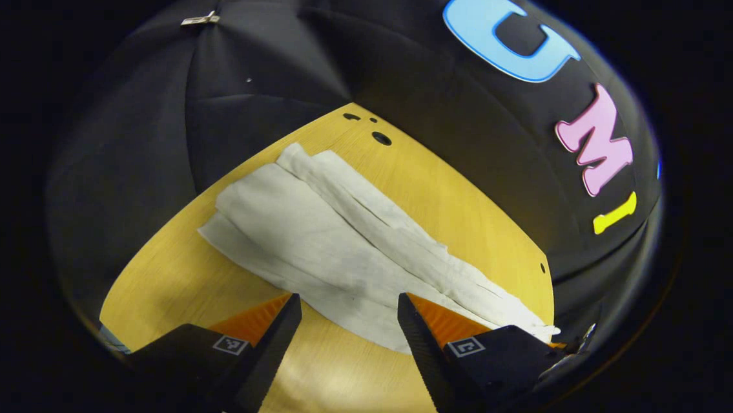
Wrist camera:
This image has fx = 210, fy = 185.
Query: What's the camera depth reading for point (310, 172)?
Result: 280 mm.
Query: Is point (402, 304) nearer to the camera than point (246, 226), or the other way round?
Result: Point (402, 304).
Query: Estimate the distance that separates point (246, 226) and point (221, 108).
Result: 470 mm.
Query: Is point (507, 131) nearer the camera than point (272, 110), or is it the reverse?
Result: Point (507, 131).
